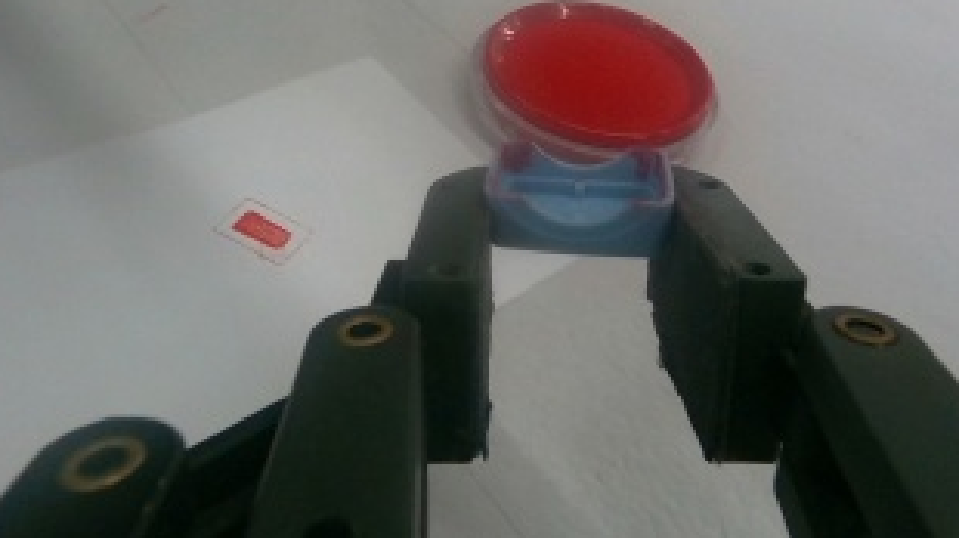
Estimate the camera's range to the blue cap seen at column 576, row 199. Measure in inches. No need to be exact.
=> It's 3in away.
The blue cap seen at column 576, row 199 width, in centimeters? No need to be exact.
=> Approximately 1cm.
